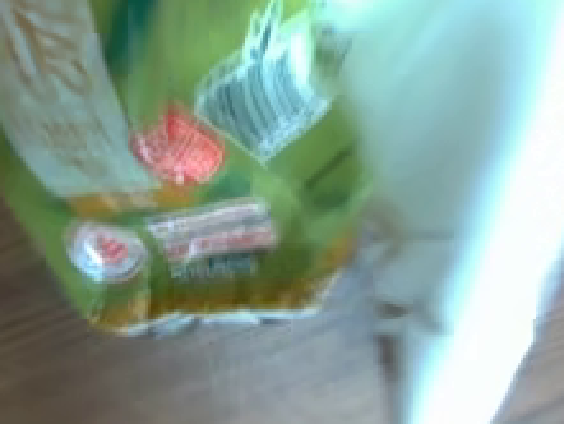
Query: Is the surface at 310,318 at less than 400 millimetres from the camera?
A. No
B. Yes
Result: B
Query: Is the surface at 539,356 at less than 380 millimetres from the camera?
A. Yes
B. No
Result: A
Query: Is the surface at 501,88 at less than 330 millimetres from the camera?
A. No
B. Yes
Result: B
Query: Is the surface at 287,328 at less than 100 millimetres from the camera?
A. No
B. Yes
Result: A
Query: Is the surface at 312,118 at less than 290 millimetres from the camera?
A. Yes
B. No
Result: A
Query: Is the surface at 177,315 at less than 210 millimetres from the camera?
A. No
B. Yes
Result: B
